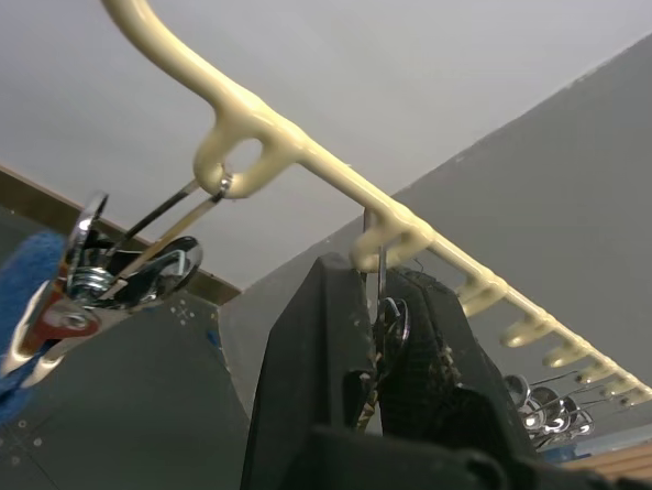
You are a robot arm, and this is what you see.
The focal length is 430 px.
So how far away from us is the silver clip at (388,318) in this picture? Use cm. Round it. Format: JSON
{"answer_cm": 8}
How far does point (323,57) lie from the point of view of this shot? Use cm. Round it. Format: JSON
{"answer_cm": 68}
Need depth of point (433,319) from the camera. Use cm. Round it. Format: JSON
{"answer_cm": 7}
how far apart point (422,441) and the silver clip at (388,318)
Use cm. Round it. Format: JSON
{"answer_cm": 2}
